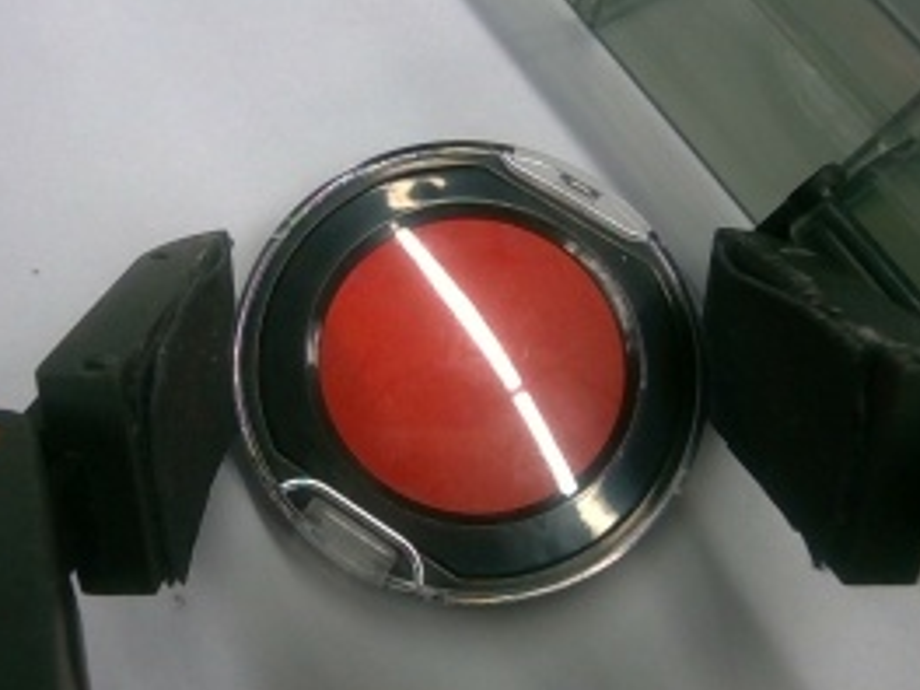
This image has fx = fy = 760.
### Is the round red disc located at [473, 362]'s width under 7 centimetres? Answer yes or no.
yes

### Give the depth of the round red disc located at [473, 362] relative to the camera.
9 centimetres

